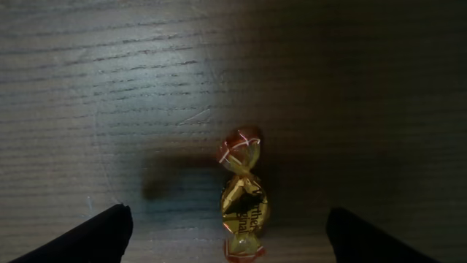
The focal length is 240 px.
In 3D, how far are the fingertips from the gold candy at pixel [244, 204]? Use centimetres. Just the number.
0.8
